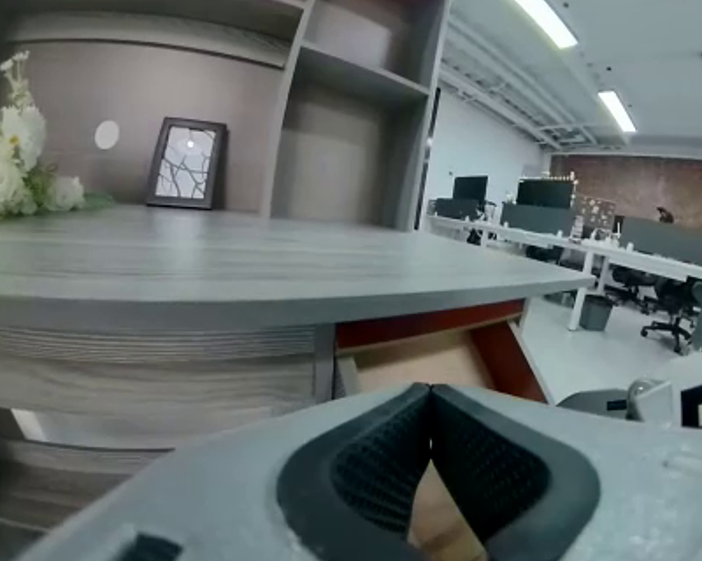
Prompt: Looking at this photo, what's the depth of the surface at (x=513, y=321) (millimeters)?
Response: 246 millimeters.

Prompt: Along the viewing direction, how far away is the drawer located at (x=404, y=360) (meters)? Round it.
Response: 0.25 meters.

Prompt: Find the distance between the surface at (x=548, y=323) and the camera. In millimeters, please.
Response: 1986 millimeters.

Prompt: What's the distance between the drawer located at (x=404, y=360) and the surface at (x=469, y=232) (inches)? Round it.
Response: 148 inches.

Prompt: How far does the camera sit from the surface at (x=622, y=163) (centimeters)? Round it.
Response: 289 centimeters.

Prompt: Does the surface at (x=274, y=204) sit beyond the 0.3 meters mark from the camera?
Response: Yes.

